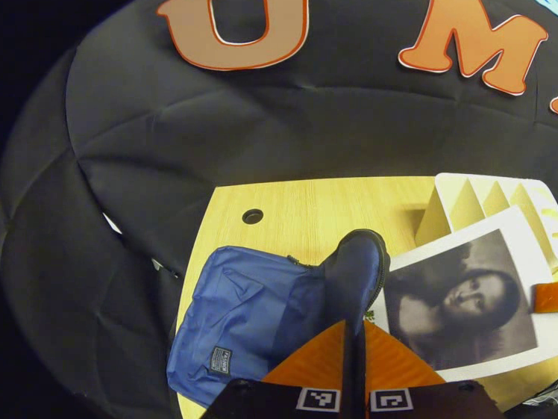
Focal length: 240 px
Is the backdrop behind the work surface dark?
Yes, it is.

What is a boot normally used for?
It is worn to cover and protect the foot and ankle.

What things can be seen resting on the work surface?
A blue bag, a dark boot, a portrait print and a white divided organizer

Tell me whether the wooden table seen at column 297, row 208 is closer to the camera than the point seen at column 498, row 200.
no

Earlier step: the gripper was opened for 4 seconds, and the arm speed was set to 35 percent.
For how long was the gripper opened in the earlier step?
4 seconds

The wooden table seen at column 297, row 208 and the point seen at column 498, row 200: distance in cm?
50 cm

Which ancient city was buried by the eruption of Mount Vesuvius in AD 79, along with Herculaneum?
Pompeii was buried by the eruption of Mount Vesuvius.

